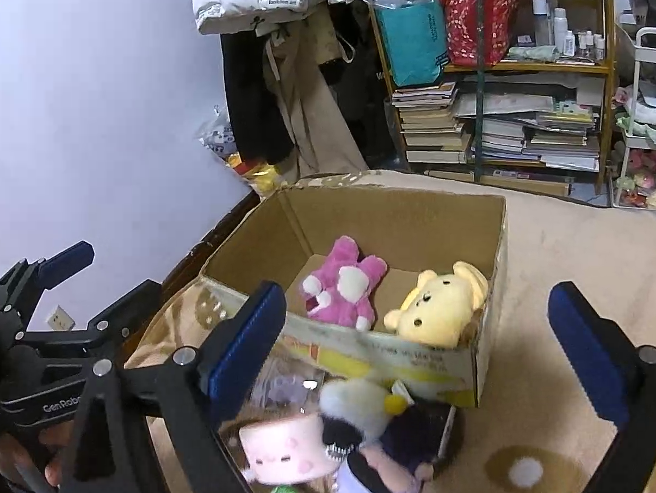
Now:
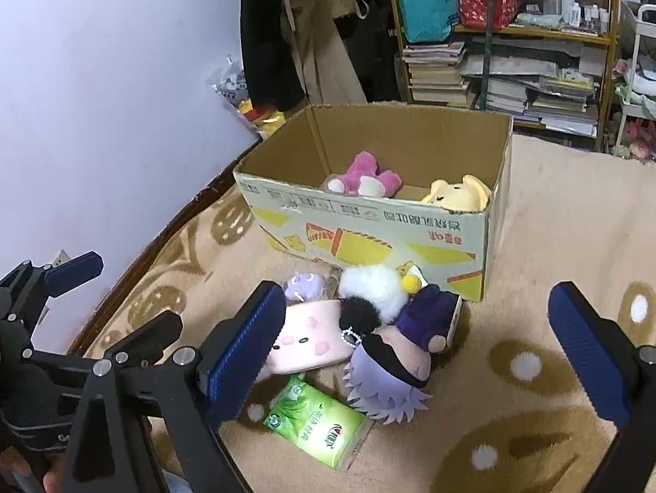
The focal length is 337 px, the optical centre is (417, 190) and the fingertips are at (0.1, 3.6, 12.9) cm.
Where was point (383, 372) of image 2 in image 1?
out of view
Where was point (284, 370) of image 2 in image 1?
[268, 482]
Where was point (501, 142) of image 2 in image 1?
[496, 225]
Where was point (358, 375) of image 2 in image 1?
out of view
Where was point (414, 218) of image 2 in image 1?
[390, 349]
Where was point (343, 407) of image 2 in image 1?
out of view
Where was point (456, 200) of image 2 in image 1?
[444, 302]
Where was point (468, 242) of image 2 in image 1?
[454, 371]
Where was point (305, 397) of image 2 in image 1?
out of view
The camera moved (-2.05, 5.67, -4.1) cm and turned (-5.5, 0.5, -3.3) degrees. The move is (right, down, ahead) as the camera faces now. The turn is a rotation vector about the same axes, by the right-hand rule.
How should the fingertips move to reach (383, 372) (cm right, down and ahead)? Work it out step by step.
In image 1: out of view, so can't triangulate
Estimated depth ≈ 21.2 cm
Right of the camera ≈ -2.3 cm
Down from the camera ≈ 12.9 cm
From the fingertips = (right, down, depth) - fingertips = (-2.3, 12.9, 21.2) - (0.1, 3.6, 12.9) = (-2.4, 9.3, 8.3) cm
Would the fingertips close on that exact spot? no
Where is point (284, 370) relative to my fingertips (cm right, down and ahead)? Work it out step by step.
In image 1: (268, 482)
Lens distortion: too large to triangulate
Estimated depth ≈ 22.3 cm
Right of the camera ≈ -10.5 cm
Down from the camera ≈ 14.1 cm
From the fingertips = (right, down, depth) - fingertips = (-10.5, 14.1, 22.3) - (0.1, 3.6, 12.9) = (-10.6, 10.5, 9.4) cm
Would the fingertips close on that exact spot? no
